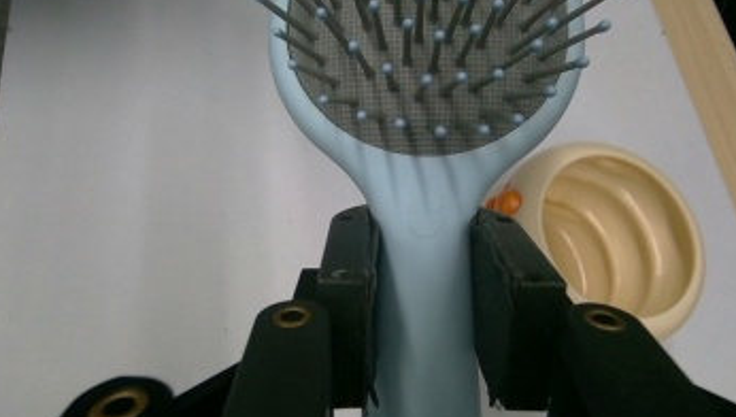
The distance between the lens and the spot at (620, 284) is 251 mm.
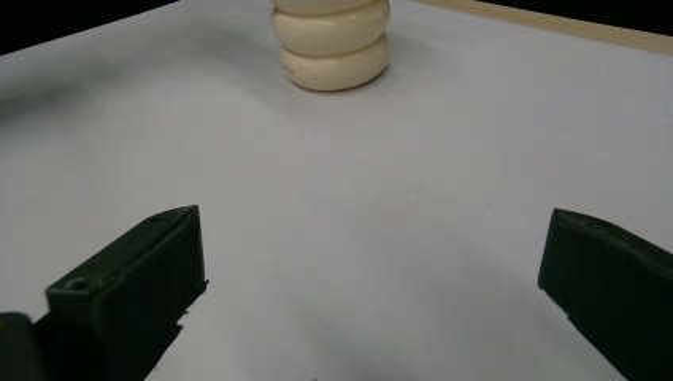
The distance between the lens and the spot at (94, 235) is 220 mm.
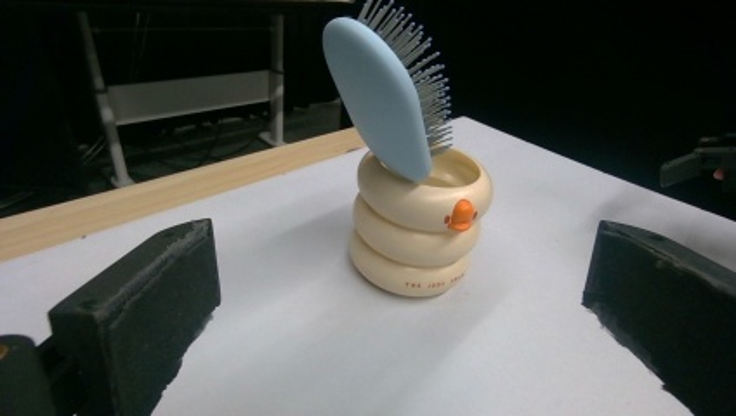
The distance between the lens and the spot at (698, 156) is 383 mm.
